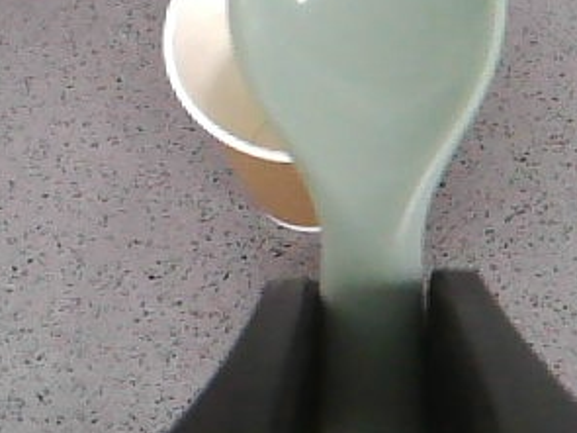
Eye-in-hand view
distance camera the spot at (398, 232)
(in centimetres) Answer: 12.6 cm or so.
does the spot at (564, 420) sit closer to the lens than the spot at (458, 167) does
Reply YES or NO. Answer: YES.
Checking: how far is the spot at (220, 416) from my camera right now, in centimetres? Answer: 8.8 cm.
What's the depth to the spot at (102, 216), in centimetres? Answer: Roughly 43.1 cm from the viewpoint.
Does the spot at (124, 12) lie farther from the camera than the spot at (474, 328)? Reply YES or NO. Answer: YES.
